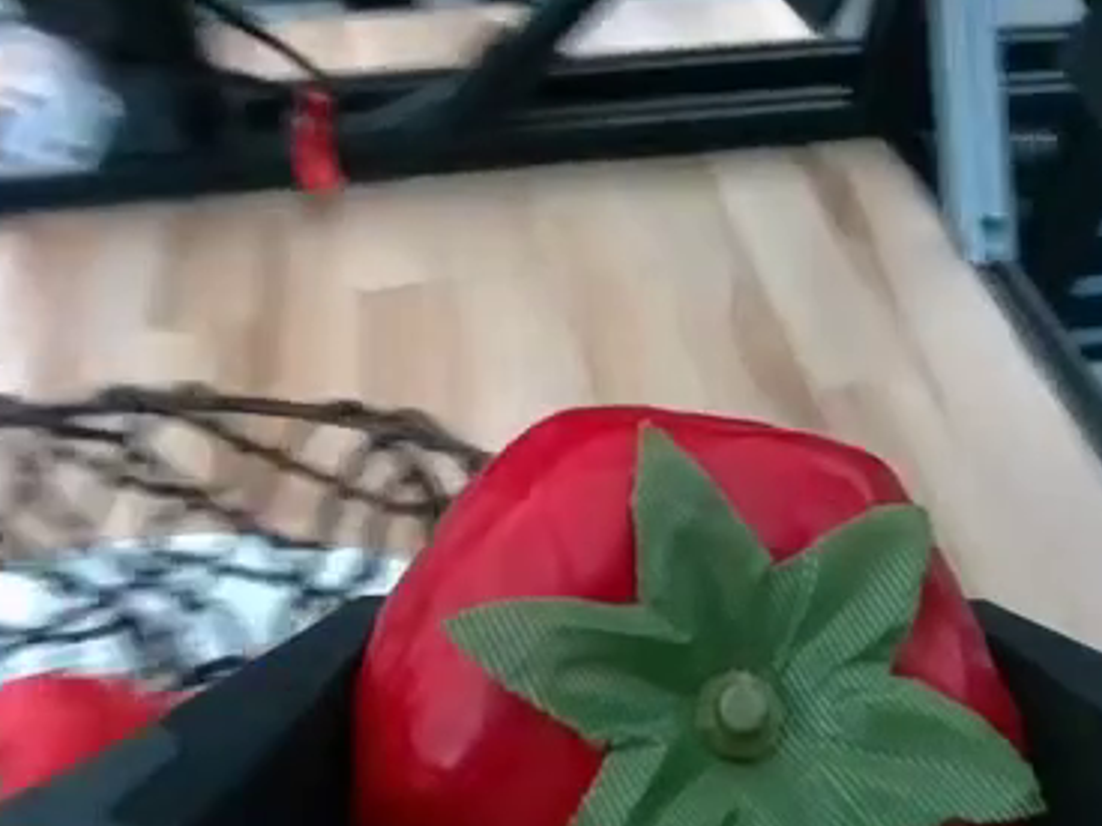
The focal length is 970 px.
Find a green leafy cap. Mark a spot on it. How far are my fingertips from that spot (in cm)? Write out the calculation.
Where the fingertips would meet: pixel (676, 646), depth ≈ 11.0 cm
Green leafy cap: pixel (795, 758), depth ≈ 8.4 cm
Ahead = object depth − fingertip depth = 8.4 − 11.0 = -2.6 cm
Right of the fingertips ≈ 0.8 cm
Down from the fingertips ≈ 0.5 cm
Straight-line distance = √(ahead² + right² + down²) = √((-2.6)² + 0.8² + 0.5²) = 2.8 cm
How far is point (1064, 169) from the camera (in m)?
0.575
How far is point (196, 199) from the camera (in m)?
0.484
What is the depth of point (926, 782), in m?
0.082
